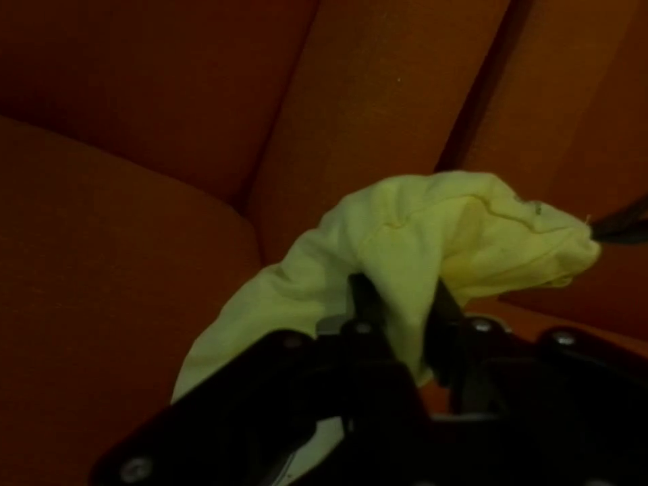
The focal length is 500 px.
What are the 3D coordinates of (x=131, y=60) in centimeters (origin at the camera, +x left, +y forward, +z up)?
(17.8, 45.3, 16.9)

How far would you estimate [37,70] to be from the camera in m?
0.434

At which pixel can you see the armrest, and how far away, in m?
(386,87), 0.325 m

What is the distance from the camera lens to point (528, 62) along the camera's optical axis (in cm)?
34.5

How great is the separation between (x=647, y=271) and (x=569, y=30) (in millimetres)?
424

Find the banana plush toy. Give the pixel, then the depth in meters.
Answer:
[391, 208], 0.168 meters

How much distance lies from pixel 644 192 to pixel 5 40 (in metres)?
0.690

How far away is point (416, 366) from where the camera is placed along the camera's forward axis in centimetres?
14.9

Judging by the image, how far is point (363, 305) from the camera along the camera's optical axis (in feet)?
0.474

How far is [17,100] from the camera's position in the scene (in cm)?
43.4

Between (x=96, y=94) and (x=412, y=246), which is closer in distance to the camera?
(x=412, y=246)

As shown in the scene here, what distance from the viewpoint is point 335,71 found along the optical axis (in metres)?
0.355

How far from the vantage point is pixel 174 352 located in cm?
25.0

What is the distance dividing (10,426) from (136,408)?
4.9 cm

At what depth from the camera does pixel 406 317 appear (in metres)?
0.148

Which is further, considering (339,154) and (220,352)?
(339,154)

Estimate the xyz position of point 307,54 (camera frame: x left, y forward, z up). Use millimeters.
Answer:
(16, 468, 178)

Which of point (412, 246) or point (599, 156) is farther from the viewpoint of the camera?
point (599, 156)

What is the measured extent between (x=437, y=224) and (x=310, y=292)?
5.0cm
